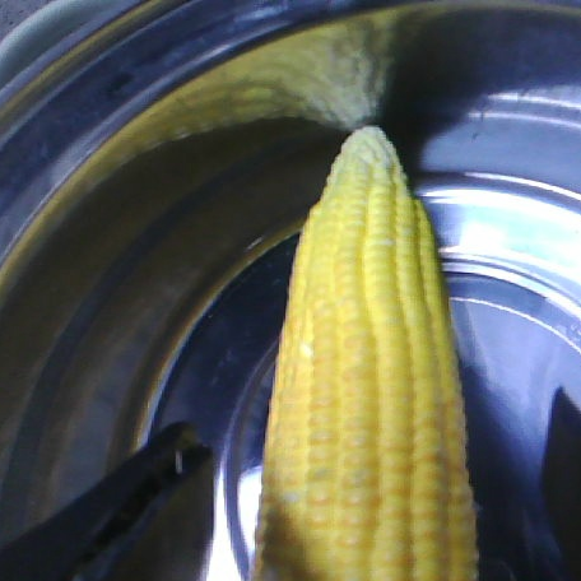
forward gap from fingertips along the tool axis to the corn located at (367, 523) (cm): 3
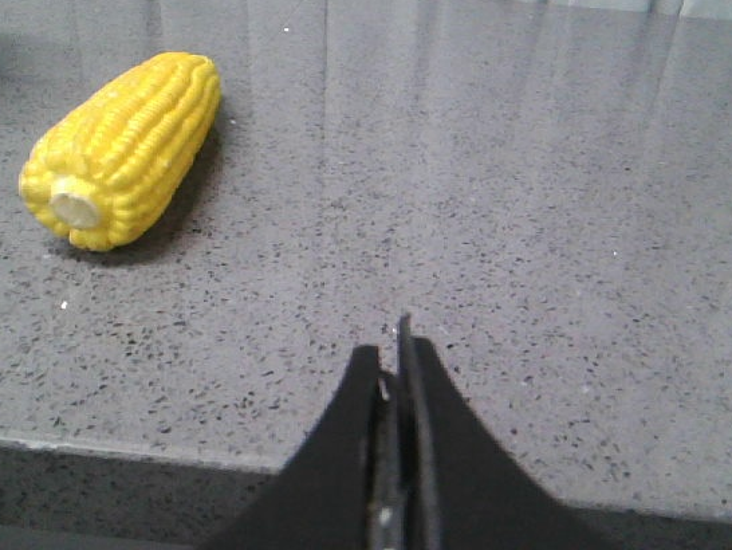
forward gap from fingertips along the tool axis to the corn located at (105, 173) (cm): 13
